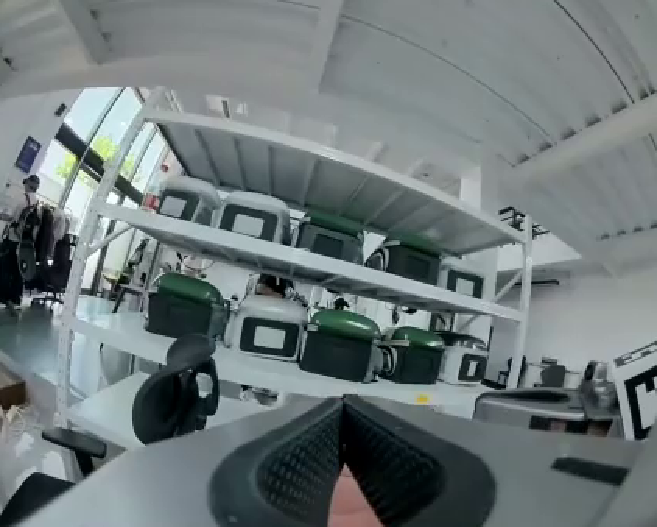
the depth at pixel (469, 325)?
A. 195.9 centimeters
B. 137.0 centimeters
B. 137.0 centimeters

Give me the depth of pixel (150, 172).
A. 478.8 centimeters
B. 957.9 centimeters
A. 478.8 centimeters

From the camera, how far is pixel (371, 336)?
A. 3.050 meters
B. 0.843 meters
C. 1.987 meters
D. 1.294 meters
B. 0.843 meters

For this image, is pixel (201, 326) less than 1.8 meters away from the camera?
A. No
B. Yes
B. Yes

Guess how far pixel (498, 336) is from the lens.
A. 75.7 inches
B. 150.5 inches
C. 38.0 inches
B. 150.5 inches

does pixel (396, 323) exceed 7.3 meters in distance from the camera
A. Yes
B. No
B. No

